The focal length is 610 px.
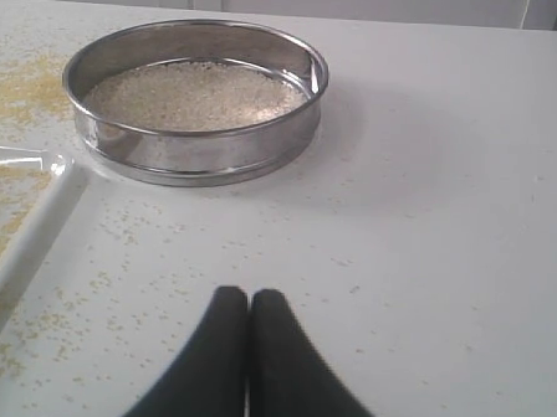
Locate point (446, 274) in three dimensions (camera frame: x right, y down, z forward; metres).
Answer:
(0.101, 0.040, 0.379)

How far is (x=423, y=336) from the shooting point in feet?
1.125

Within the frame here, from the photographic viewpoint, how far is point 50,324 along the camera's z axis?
0.337 metres

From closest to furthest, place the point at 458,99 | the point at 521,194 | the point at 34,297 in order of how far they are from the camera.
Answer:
the point at 34,297 → the point at 521,194 → the point at 458,99

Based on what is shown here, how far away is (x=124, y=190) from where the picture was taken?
43.2 cm

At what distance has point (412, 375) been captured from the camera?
1.065 ft

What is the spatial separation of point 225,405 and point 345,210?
13.79 inches

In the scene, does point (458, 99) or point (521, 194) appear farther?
point (458, 99)

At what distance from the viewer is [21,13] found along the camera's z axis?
71.3 centimetres

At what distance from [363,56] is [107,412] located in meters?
0.443

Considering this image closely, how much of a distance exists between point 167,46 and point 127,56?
0.042 metres

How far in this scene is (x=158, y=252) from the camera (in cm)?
38.4

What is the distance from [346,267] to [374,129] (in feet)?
0.547

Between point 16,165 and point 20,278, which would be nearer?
point 20,278

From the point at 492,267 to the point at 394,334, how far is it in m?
0.086

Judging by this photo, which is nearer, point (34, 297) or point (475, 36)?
point (34, 297)

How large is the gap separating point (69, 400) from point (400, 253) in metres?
0.210

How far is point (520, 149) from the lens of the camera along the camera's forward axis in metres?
0.489

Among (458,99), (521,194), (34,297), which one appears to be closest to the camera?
(34,297)

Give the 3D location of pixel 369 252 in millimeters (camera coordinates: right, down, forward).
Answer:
(57, 28, 391)

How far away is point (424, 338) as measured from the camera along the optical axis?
34.3 cm

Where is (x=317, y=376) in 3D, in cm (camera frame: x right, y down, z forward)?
(0.5, 2.3, 8.6)

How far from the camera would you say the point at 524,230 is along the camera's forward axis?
413 millimetres
